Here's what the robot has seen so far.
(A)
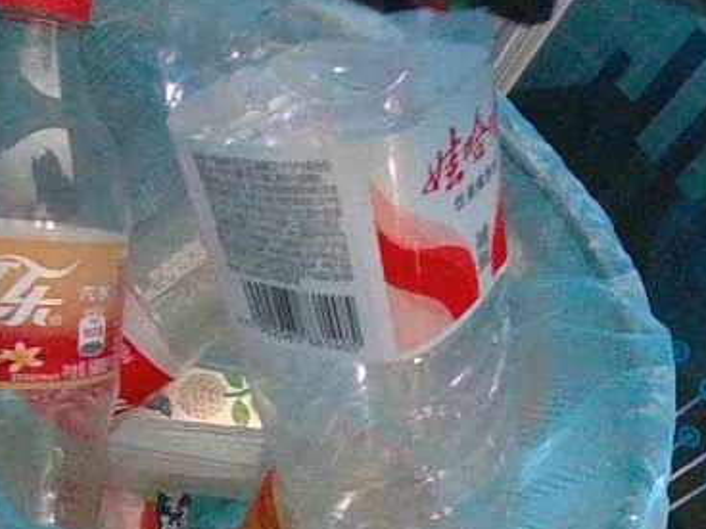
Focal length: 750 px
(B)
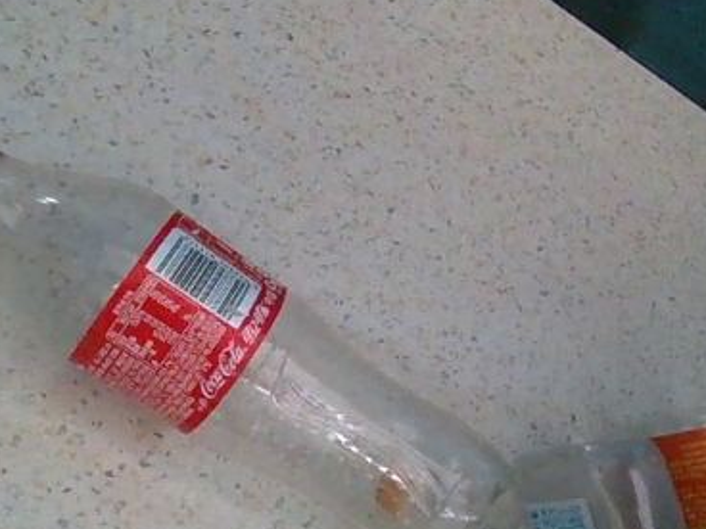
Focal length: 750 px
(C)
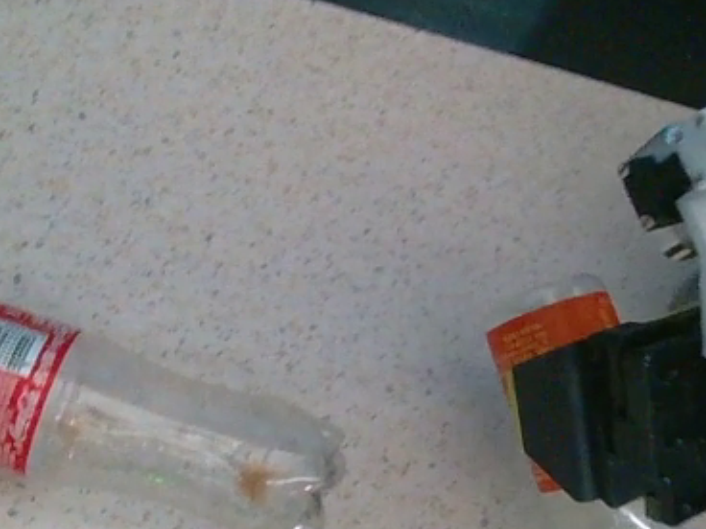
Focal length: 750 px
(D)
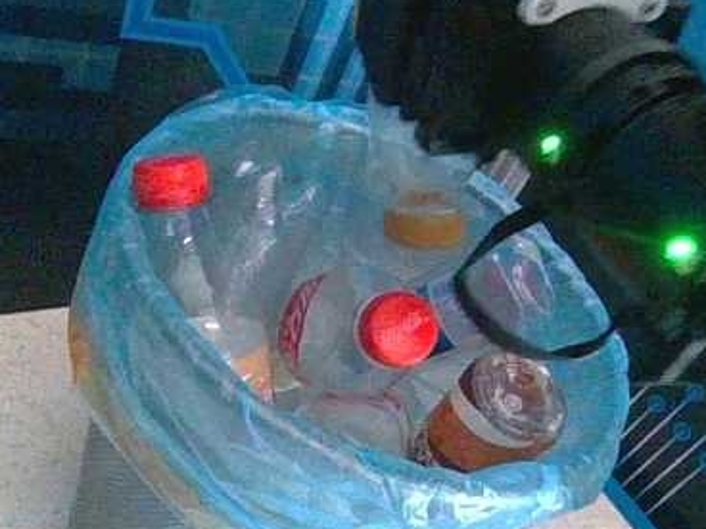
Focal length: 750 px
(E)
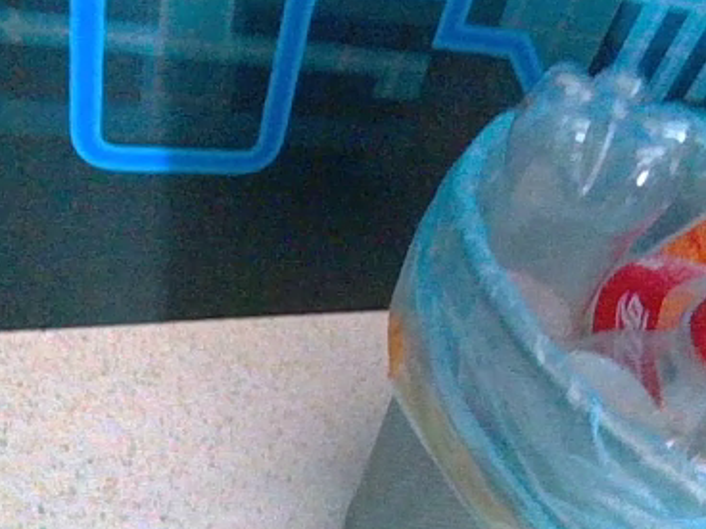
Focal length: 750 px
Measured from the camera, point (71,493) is 461 mm away.
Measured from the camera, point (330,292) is 624 mm away.
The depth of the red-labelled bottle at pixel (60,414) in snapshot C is 276 mm.
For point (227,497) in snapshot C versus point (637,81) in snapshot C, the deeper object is point (637,81) in snapshot C.
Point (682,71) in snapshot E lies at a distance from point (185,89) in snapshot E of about 376 mm.
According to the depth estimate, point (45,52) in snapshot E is 422 mm from the camera.
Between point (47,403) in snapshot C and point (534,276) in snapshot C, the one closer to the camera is point (47,403) in snapshot C.
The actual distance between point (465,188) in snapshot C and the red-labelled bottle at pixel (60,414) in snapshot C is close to 292 mm.
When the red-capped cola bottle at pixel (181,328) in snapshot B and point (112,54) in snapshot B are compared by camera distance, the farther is point (112,54) in snapshot B.
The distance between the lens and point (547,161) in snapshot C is 521 mm.
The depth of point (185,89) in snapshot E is 462 mm.
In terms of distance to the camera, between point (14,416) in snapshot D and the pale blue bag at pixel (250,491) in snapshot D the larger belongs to point (14,416) in snapshot D.
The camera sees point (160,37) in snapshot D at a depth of 518 mm.
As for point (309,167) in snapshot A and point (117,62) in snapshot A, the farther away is point (117,62) in snapshot A.
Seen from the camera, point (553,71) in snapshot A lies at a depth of 600 mm.
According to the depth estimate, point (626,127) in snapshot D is 207 mm from the camera.
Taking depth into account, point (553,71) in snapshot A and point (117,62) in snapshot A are 416 mm apart.
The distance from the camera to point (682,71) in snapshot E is 579 mm.
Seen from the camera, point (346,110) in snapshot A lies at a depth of 127 mm.
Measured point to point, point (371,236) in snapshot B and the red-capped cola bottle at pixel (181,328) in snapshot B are 139 mm apart.
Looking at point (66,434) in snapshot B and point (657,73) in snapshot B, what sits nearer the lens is point (66,434) in snapshot B.
